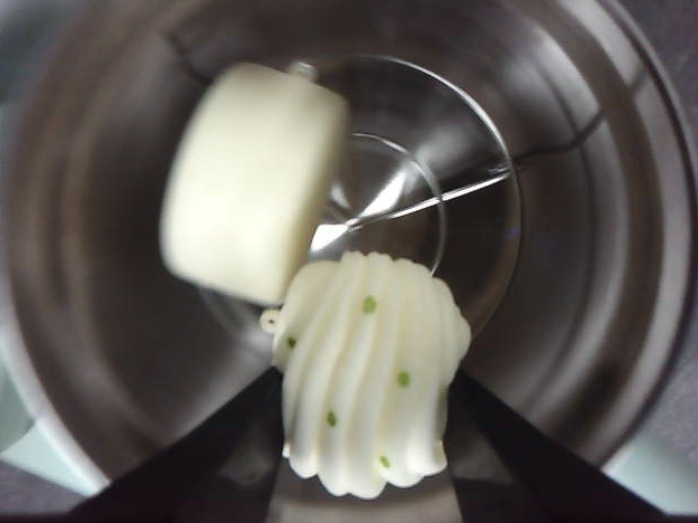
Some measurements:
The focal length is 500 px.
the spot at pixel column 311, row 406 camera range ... 10 cm.
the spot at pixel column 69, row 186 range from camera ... 12 cm.
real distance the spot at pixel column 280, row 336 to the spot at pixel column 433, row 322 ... 3 cm.
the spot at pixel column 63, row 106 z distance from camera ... 11 cm.
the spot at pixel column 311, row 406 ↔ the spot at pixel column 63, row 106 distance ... 8 cm.
